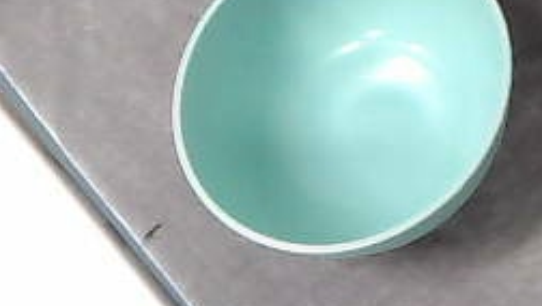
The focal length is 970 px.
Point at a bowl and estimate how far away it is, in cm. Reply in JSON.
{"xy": [345, 91], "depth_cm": 37.9}
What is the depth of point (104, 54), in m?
0.436
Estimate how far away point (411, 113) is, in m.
0.370
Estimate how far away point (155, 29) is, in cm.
43.1
